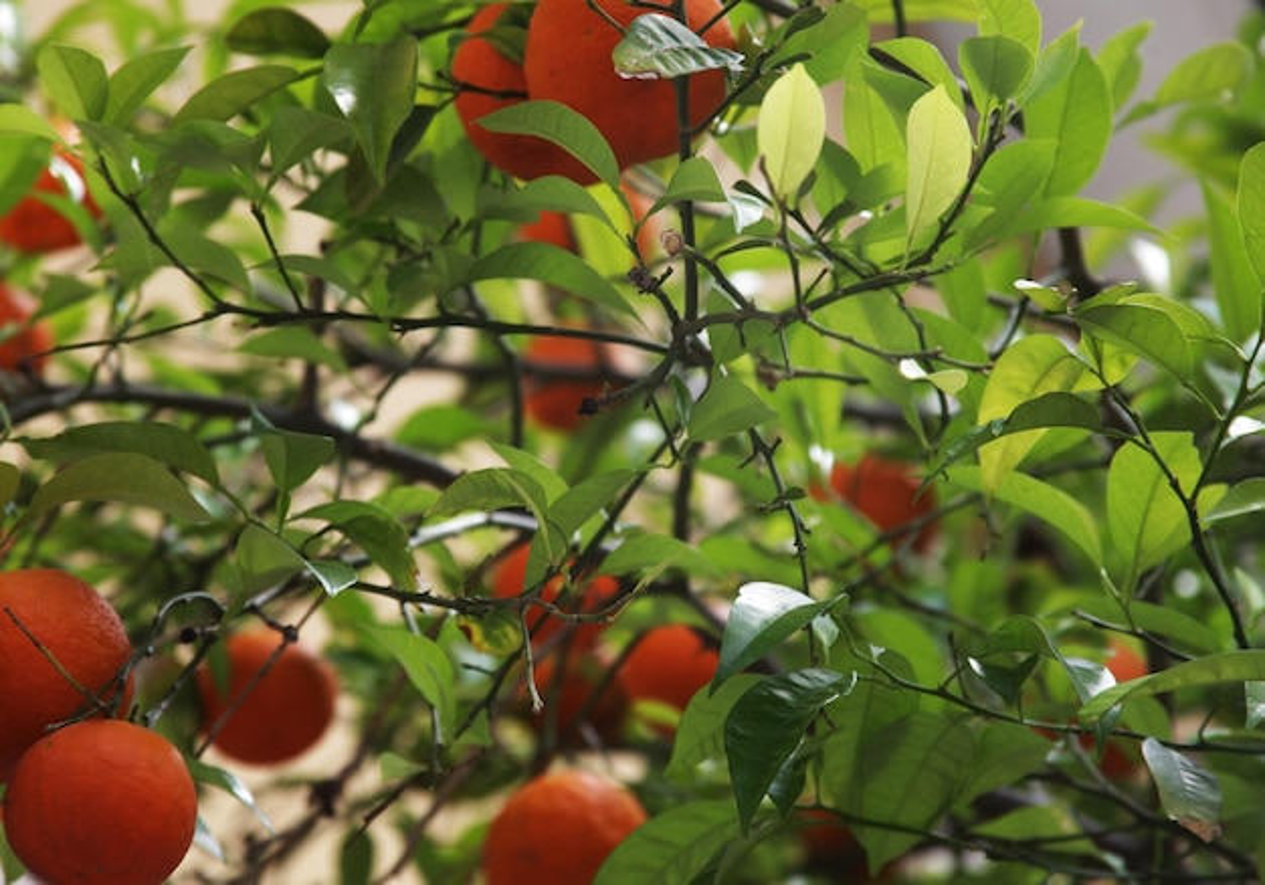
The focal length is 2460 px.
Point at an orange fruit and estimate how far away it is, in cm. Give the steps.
Position in the image: (267, 700)
Opposite edges: (203, 720), (332, 677)
Size in the image = sqrt((332 - 203)^2 + (720 - 677)^2) = 136 px
Actual size ≈ 7.4 cm
Depth = focal length * actual size / size in the image = 2460 * 7.4 / 136 = 133.9 cm
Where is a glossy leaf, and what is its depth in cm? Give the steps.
Position in the image: (118, 485)
Opposite edges: (41, 485), (205, 508)
Size in the image = sqrt((205 - 41)^2 + (508 - 485)^2) = 166 px
Actual size ≈ 6.2 cm
Depth = focal length * actual size / size in the image = 2460 * 6.2 / 166 = 91.9 cm
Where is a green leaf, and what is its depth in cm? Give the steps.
Position in the image: (130, 441)
Opposite edges: (21, 439), (209, 453)
Size in the image = sqrt((209 - 21)^2 + (453 - 439)^2) = 189 px
Actual size ≈ 7.3 cm
Depth = focal length * actual size / size in the image = 2460 * 7.3 / 189 = 95.0 cm
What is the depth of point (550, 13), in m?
0.911
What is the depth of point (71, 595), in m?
0.937
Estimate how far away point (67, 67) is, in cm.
96.1
